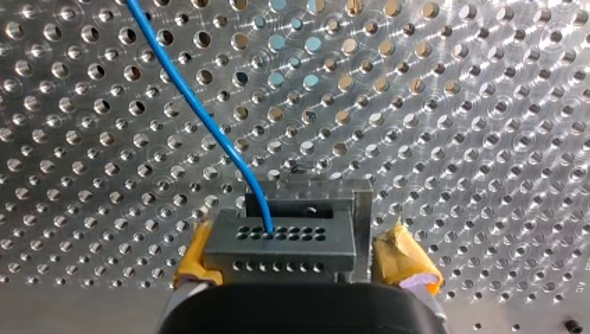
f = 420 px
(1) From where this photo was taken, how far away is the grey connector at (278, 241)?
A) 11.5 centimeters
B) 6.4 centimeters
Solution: A) 11.5 centimeters
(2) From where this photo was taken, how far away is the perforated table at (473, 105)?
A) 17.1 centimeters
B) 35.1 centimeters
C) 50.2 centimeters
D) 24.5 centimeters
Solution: D) 24.5 centimeters
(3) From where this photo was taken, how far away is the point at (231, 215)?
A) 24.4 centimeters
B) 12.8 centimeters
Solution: B) 12.8 centimeters
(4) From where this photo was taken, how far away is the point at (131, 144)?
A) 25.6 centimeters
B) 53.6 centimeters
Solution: A) 25.6 centimeters
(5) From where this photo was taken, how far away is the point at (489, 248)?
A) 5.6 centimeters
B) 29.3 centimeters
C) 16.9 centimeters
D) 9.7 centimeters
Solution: B) 29.3 centimeters
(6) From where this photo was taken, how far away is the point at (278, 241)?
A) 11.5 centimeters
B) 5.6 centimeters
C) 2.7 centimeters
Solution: A) 11.5 centimeters
